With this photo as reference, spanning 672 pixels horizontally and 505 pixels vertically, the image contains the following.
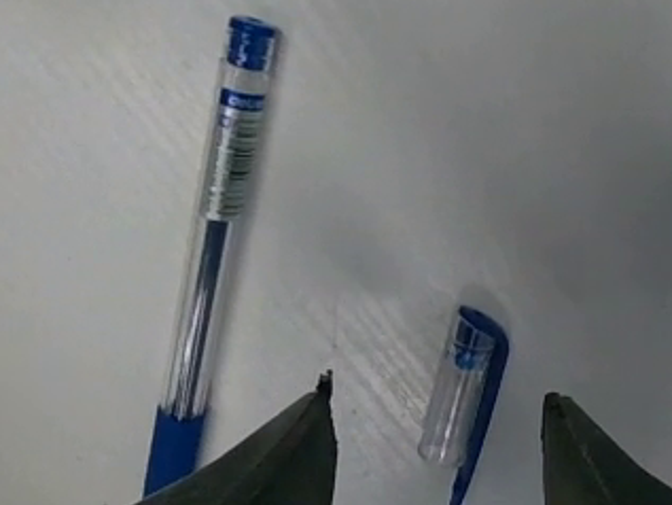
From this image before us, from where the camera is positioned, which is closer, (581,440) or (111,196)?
(581,440)

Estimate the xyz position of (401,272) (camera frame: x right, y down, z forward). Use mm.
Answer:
(13, 4, 168)

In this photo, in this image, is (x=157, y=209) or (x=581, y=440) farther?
(x=157, y=209)

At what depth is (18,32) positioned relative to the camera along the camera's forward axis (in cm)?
16.5

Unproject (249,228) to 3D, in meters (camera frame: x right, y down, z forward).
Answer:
(-0.017, -0.005, 0.171)

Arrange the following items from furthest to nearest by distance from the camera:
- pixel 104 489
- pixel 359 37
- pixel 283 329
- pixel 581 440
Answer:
pixel 104 489 → pixel 283 329 → pixel 359 37 → pixel 581 440

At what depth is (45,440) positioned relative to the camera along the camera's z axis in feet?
0.65

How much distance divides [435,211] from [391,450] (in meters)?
0.06

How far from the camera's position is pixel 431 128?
0.16 metres

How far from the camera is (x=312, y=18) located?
0.15 m

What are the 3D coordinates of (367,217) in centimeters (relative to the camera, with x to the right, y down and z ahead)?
(0.7, -0.7, 16.5)

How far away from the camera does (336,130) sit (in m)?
0.16

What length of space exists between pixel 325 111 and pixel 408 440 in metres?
0.07

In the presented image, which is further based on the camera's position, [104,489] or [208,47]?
[104,489]

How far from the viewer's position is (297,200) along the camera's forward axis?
0.547 ft

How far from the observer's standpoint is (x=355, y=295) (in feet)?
0.56

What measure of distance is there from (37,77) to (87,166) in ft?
0.06

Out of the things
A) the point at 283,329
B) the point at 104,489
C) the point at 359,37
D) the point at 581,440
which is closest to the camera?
the point at 581,440

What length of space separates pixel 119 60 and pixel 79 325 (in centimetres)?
5.7

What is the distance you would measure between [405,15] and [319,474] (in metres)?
0.08

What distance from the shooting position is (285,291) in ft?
0.57

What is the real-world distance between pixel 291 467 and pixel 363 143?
0.07 metres

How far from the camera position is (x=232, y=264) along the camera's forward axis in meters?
0.17
